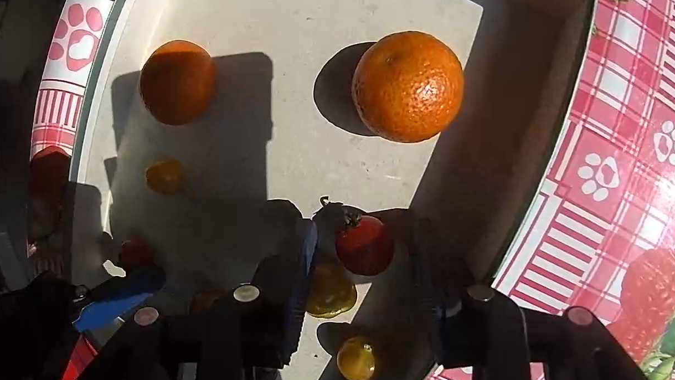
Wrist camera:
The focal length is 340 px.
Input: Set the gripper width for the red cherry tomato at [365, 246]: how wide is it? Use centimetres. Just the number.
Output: 2.1
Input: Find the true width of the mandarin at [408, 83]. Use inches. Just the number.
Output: 1.4
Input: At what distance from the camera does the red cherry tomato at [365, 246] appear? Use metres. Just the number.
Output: 0.114
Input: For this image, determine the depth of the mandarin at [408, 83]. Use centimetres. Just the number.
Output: 9.9
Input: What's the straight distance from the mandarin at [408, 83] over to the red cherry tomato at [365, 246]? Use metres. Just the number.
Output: 0.056
